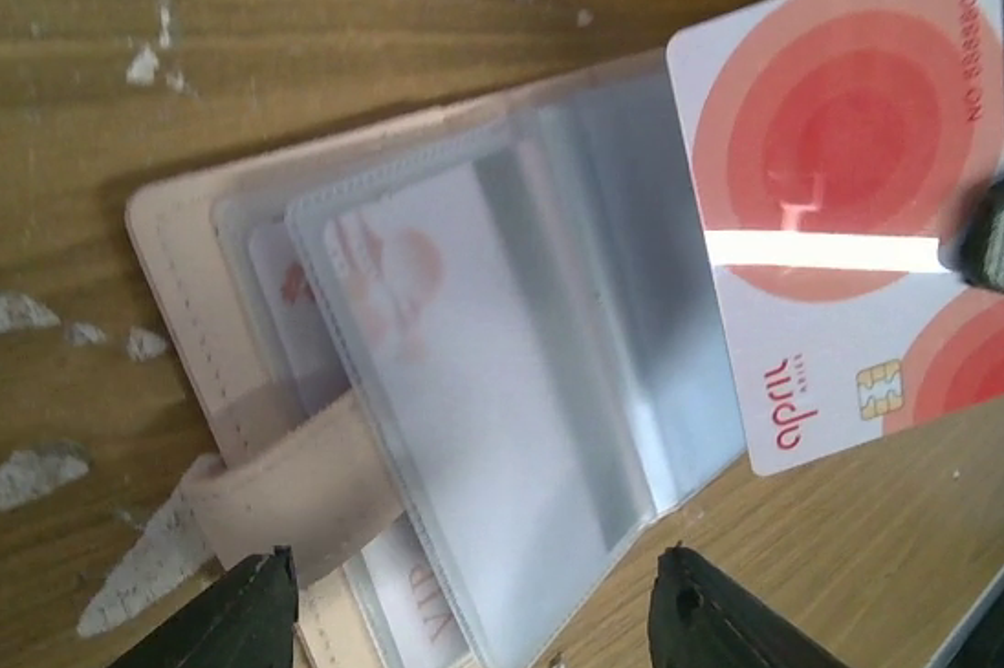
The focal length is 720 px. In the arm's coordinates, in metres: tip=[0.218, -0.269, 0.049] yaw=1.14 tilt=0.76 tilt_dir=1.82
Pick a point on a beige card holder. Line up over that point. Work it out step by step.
Beige card holder: at (308, 487)
Spot straight below the gripper: (376, 553)
Gap right in the picture ≈ -0.011 m
Gap up in the picture ≈ 0.012 m
Picture right, in the arm's axes = (cos(yaw), sin(yaw)) = (cos(1.14), sin(1.14)) = (0.418, 0.909)
Picture up, in the arm's axes = (-sin(yaw), cos(yaw)) = (-0.909, 0.418)
Move = gap right × picture right + gap up × picture up = -0.011 × (0.418, 0.909) + 0.012 × (-0.909, 0.418) = (-0.016, -0.005) m
New position = tip + move = (0.218, -0.269) + (-0.016, -0.005) = (0.202, -0.274) m
Length of the move = √((-0.016)² + (-0.005)²) = 0.017 m
Lined up before moving (within 0.02 m)? 0.017 < 0.02, so yes
